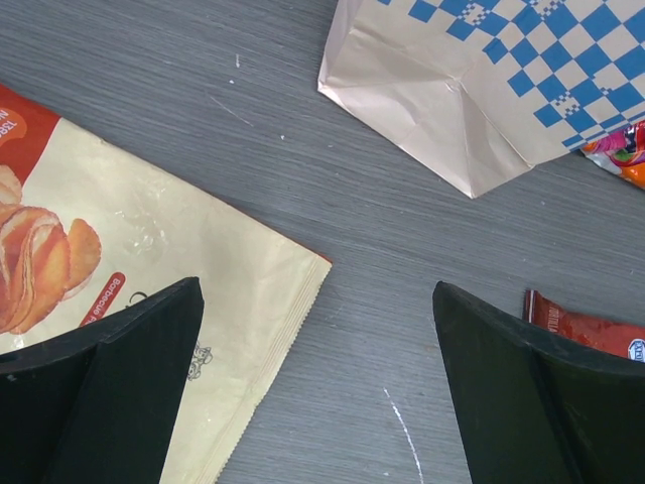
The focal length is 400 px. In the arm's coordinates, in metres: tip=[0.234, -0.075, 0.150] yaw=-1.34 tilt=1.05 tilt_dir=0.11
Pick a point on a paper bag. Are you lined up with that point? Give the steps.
Paper bag: at (487, 90)
Spot straight below the gripper: (278, 294)
Gap right in the picture ≈ 0.110 m
Gap up in the picture ≈ 0.120 m
Picture right, in the arm's axes = (cos(yaw), sin(yaw)) = (cos(-1.34), sin(-1.34)) = (0.229, -0.973)
Picture up, in the arm's axes = (-sin(yaw), cos(yaw)) = (0.973, 0.229)
Move = gap right × picture right + gap up × picture up = 0.110 × (0.229, -0.973) + 0.120 × (0.973, 0.229) = (0.142, -0.080) m
Goal = tip + move = (0.234, -0.075) + (0.142, -0.080) = (0.376, -0.155) m
Length of the move = √(0.142² + (-0.080)²) = 0.163 m
Lined up (within 0.02 m)? 0.163 ≥ 0.02, so no
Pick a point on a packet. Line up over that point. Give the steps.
Packet: at (102, 229)
Spot straight below the gripper: (278, 294)
Gap right in the picture ≈ -0.111 m
Gap up in the picture ≈ 0.037 m
Picture right, in the arm's axes = (cos(yaw), sin(yaw)) = (cos(-1.34), sin(-1.34)) = (0.229, -0.973)
Picture up, in the arm's axes = (-sin(yaw), cos(yaw)) = (0.973, 0.229)
Move = gap right × picture right + gap up × picture up = -0.111 × (0.229, -0.973) + 0.037 × (0.973, 0.229) = (0.011, 0.116) m
Goal = tip + move = (0.234, -0.075) + (0.011, 0.116) = (0.245, 0.041) m
Length of the move = √(0.011² + 0.116²) = 0.117 m
Already lined up (within 0.02 m)? 0.117 ≥ 0.02, so no
